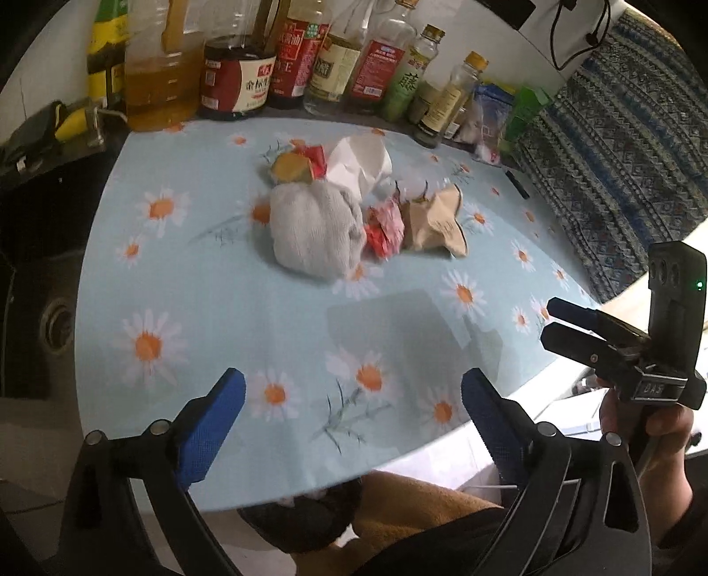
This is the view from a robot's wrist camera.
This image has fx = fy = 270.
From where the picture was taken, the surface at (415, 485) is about 406 mm away.
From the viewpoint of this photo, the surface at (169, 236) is 197 mm away.
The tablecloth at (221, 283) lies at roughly 200 mm from the camera.
